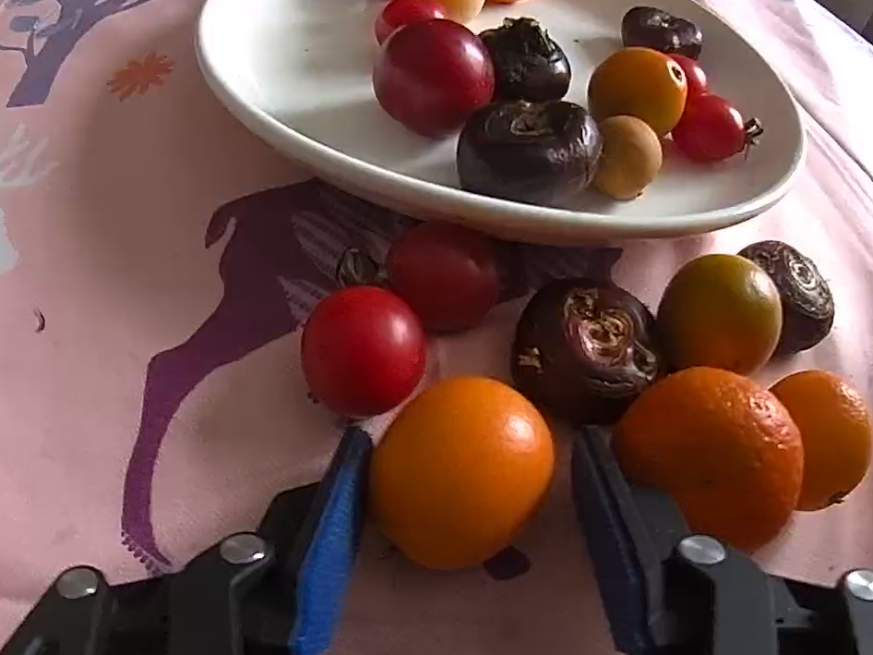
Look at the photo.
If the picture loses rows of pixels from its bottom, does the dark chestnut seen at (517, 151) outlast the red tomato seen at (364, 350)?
yes

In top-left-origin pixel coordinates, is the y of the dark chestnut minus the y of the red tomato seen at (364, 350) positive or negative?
negative

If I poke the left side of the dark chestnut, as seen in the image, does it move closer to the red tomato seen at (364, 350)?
no

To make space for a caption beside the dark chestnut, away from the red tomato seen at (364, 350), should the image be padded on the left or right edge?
right

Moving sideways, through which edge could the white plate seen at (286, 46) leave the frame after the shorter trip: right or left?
left

